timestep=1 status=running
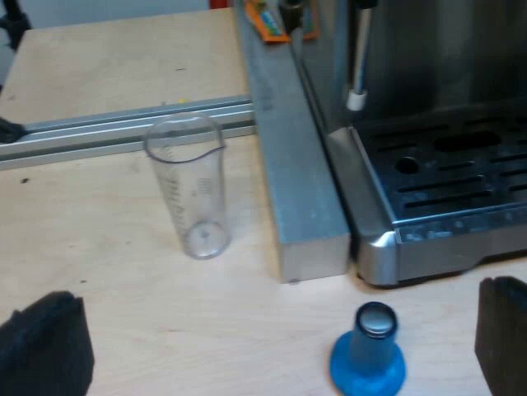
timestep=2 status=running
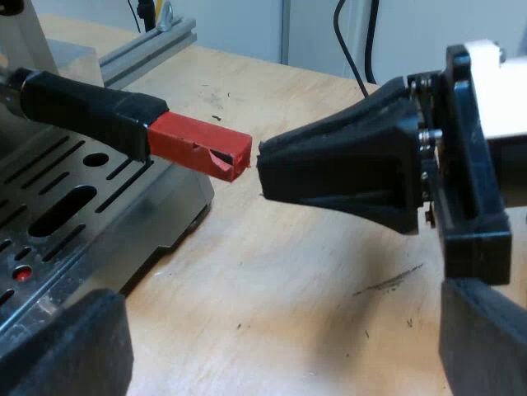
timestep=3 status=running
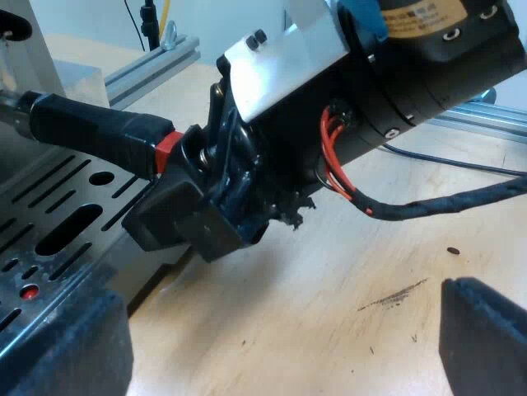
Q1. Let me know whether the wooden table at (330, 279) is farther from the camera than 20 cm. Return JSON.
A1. {"value": true}

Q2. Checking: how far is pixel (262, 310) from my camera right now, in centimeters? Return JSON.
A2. {"value_cm": 35.8}

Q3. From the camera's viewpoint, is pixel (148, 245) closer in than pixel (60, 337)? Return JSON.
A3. {"value": false}

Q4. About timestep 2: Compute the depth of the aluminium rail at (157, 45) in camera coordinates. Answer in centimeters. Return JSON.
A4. {"value_cm": 63.2}

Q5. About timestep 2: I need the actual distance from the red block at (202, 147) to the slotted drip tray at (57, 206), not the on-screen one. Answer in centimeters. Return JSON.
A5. {"value_cm": 16.5}

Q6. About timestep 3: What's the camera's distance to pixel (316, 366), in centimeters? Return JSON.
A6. {"value_cm": 32.2}

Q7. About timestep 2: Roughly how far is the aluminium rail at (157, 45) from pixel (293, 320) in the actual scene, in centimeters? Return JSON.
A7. {"value_cm": 43.6}

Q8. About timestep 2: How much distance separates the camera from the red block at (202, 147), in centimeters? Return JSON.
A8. {"value_cm": 22.3}

